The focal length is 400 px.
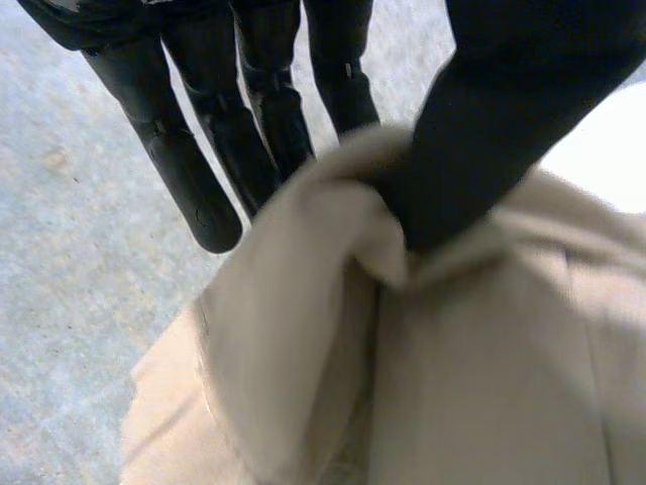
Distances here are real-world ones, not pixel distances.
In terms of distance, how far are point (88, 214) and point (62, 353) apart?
190mm

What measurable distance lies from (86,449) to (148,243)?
29.7 cm

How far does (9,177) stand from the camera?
1.654 feet

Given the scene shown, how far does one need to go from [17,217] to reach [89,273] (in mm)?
110

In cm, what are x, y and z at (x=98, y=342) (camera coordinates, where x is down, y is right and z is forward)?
(13.3, -31.1, 54.2)

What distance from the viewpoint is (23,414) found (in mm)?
519

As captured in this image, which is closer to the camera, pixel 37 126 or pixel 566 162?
pixel 37 126

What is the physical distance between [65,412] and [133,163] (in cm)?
35.3

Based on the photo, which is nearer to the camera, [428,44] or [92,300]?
[92,300]

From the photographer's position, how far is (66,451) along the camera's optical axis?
1.756ft

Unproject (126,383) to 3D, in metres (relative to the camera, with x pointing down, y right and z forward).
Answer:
(0.194, -0.278, 0.554)

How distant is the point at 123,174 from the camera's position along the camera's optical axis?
21.41 inches

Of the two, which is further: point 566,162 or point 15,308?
point 566,162

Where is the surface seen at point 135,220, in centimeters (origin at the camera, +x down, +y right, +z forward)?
(-3.5, -26.2, 55.0)

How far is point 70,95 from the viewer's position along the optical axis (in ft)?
1.709

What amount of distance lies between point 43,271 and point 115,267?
86 millimetres

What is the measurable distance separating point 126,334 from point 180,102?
33.7 cm

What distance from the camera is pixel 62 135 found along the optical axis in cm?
52.0

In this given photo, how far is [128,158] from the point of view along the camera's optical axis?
0.545m

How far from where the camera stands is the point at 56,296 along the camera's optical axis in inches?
20.67

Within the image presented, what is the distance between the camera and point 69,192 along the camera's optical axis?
1.721 ft
